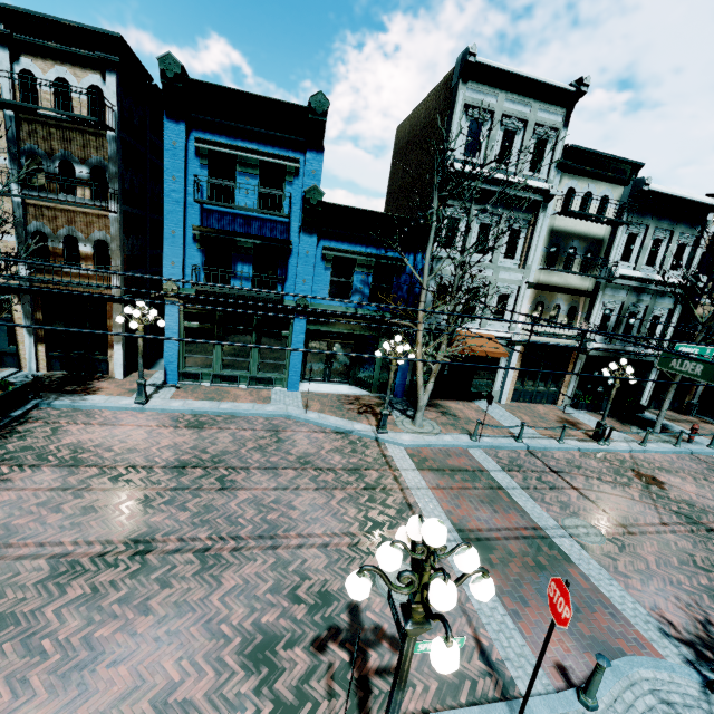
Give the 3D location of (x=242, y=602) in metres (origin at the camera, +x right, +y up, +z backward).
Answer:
(-2.02, -4.34, -6.30)

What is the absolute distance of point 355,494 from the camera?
9.70 m

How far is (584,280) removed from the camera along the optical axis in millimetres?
18047

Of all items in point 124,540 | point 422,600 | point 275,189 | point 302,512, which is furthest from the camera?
point 275,189

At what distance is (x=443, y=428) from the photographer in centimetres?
1443

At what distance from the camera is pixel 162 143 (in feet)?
57.0

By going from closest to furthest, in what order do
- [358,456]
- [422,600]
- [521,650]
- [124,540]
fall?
[422,600] < [521,650] < [124,540] < [358,456]

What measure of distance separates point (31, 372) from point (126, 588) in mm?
12056

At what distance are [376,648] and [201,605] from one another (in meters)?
3.06

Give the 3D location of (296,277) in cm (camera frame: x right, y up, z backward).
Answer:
(-253, 332, -1484)

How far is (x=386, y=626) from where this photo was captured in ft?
20.6

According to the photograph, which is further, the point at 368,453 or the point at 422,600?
the point at 368,453

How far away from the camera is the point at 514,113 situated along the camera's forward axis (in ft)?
48.9

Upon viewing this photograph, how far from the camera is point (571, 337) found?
56.5ft

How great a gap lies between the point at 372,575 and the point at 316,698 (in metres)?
2.39

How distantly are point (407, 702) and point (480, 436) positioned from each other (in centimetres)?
942

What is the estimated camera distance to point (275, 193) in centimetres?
1404

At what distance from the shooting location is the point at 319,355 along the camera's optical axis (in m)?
17.0

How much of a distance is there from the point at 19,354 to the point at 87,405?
463cm

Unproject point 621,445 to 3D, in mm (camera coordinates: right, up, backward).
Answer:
(11400, -3816, -15359)

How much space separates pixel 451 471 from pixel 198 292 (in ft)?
37.5

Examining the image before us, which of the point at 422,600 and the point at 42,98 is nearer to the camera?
the point at 422,600

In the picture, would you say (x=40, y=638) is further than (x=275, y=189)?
No
